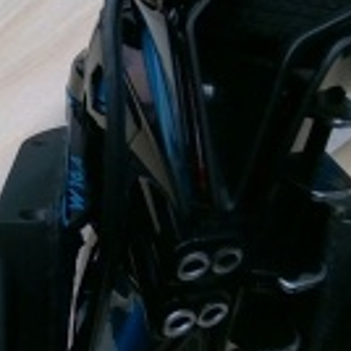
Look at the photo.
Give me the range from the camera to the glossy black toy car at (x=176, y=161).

around 7.5 centimeters

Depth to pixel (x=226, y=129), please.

around 7.8 centimeters

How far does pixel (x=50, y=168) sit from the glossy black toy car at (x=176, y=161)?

around 2.3 centimeters

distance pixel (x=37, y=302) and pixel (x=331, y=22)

around 5.4 centimeters

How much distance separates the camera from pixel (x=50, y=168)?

around 8.7 centimeters

